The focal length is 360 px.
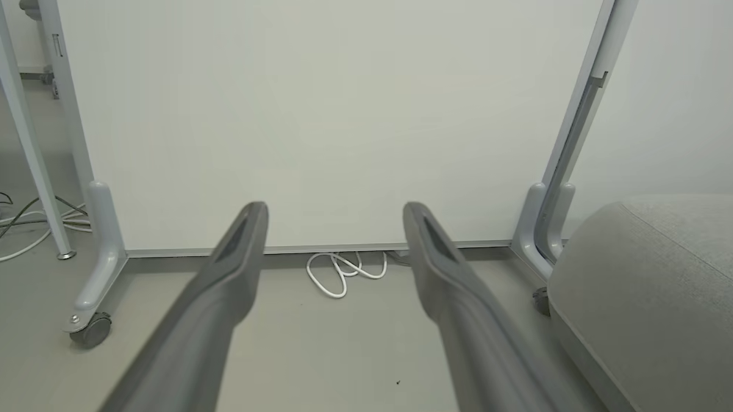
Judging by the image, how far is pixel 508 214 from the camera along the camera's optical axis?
88.8cm

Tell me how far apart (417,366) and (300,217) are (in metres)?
0.38

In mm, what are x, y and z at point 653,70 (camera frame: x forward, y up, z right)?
(752, 287, 604)

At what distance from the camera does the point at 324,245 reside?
2.729 ft

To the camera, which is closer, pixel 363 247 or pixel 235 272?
pixel 235 272

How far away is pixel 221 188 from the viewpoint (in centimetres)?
71.1

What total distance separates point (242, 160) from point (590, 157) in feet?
2.57

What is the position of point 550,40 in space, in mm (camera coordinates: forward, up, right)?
(687, 321, 355)

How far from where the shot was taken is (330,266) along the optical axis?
0.89 m

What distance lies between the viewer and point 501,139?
30.64 inches

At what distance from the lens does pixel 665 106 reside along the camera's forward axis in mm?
801

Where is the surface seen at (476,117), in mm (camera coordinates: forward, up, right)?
(741, 182, 225)

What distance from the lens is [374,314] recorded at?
2.529 feet

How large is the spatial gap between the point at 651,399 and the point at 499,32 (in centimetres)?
61.9

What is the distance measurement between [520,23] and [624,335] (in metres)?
0.55

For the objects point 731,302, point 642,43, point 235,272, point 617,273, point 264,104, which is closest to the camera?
point 235,272

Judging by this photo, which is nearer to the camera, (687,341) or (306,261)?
(687,341)

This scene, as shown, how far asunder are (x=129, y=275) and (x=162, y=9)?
0.57 metres

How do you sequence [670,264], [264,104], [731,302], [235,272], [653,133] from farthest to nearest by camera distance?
1. [653,133]
2. [264,104]
3. [670,264]
4. [731,302]
5. [235,272]

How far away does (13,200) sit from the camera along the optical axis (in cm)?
100.3

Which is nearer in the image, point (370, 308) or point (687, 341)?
point (687, 341)

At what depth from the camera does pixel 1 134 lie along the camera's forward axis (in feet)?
4.81

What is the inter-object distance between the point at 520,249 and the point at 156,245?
84.5cm
